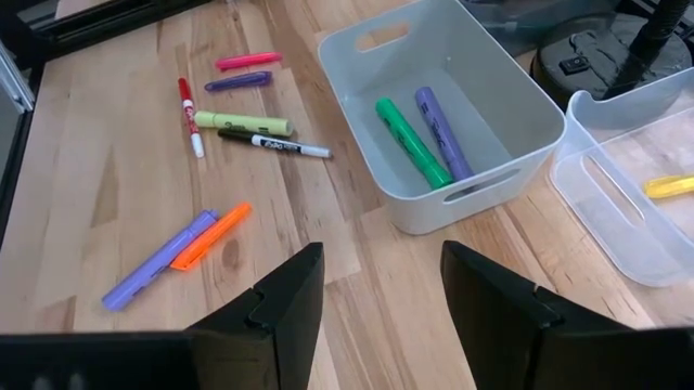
1. Someone named the side of the green marker at 437,174 that the purple marker at 119,297 is on and got it right. Which side did they name, left or right?
Left
2. Which way would you flick the orange marker at 193,252, right or left from the camera's view, to widen its gap to the green marker at 437,174?
Left
3. When listing objects in order starting from the image's left edge, does the orange marker at 193,252 come before or after the gripper?
Before
4. Going by the picture, should the purple marker at 119,297 be shifted right or left to make it more off-centre?
Left
